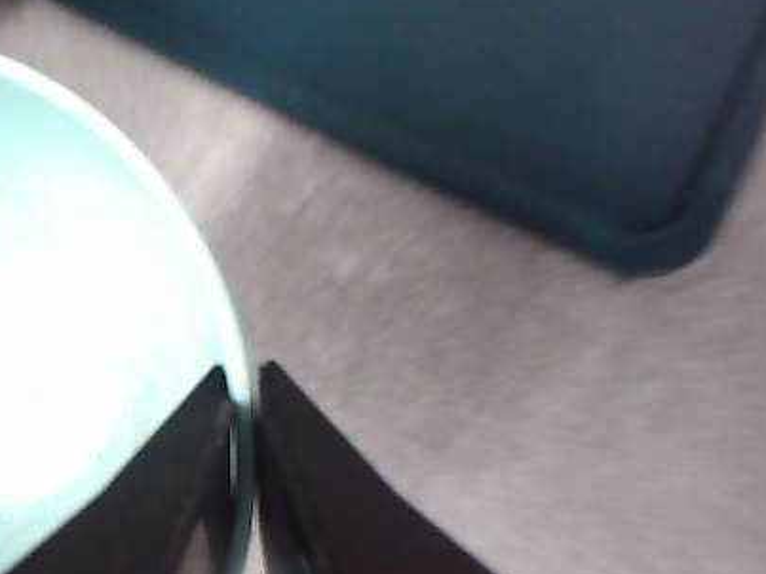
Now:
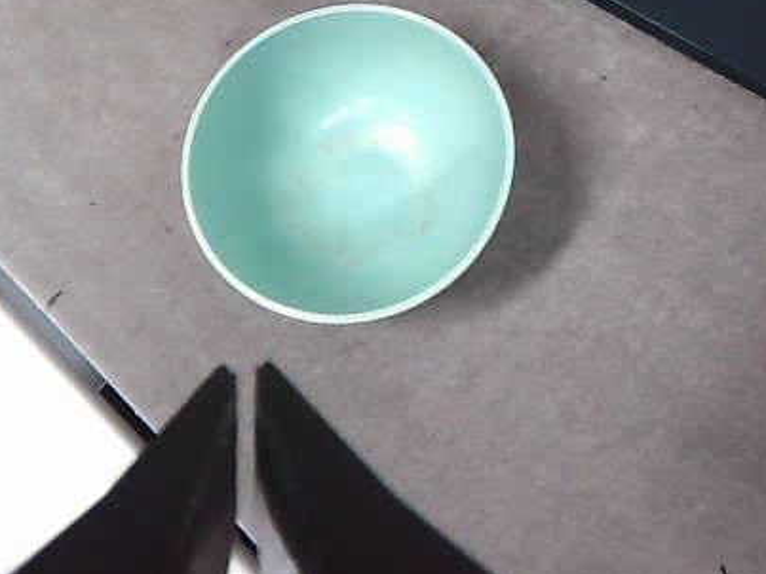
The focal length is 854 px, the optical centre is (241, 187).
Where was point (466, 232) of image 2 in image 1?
hidden
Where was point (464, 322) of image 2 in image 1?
hidden
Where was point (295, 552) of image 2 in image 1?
on the gripper
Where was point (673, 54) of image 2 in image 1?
[375, 166]
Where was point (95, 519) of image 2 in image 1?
on the gripper
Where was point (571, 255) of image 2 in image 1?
hidden
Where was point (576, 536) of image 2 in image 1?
out of view
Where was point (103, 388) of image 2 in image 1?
out of view
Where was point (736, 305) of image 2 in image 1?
[485, 459]
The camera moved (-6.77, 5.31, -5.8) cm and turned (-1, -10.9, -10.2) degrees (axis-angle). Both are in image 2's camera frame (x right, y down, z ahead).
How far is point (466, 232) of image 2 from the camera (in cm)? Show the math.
Match in image 1: hidden, so can't triangulate
Estimated depth ≈ 31.1 cm
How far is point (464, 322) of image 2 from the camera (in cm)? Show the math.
Match in image 1: hidden, so can't triangulate
Estimated depth ≈ 33.3 cm
